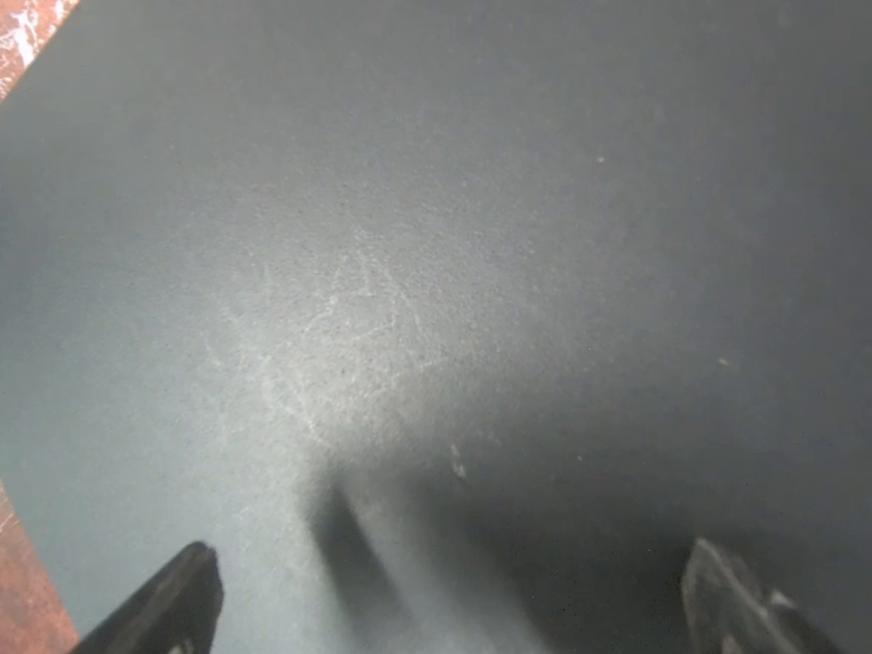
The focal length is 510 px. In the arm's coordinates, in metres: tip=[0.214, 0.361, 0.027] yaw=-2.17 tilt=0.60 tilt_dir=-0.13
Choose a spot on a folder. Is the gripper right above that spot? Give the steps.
Folder: pixel (601, 173)
Where the gripper would land: (459, 538)
Offset right in the image ~ 0.031 m
Offset up in the image ~ 0.071 m
Image right, in the arm's axes = (cos(yaw), sin(yaw)) = (cos(-2.17), sin(-2.17)) = (-0.564, -0.826)
Image up, in the arm's axes = (-sin(yaw), cos(yaw)) = (0.826, -0.564)
Move = offset right * image right + offset up * image up = 0.031 * (-0.564, -0.826) + 0.071 * (0.826, -0.564) = (0.041, -0.066) m
Target = tip + move = (0.214, 0.361) + (0.041, -0.066) = (0.255, 0.295) m
Length of the move = sqrt(0.041**2 + (-0.066)**2) = 0.078 m
Lined up (within 0.02 m)? 0.078 >= 0.02, so no
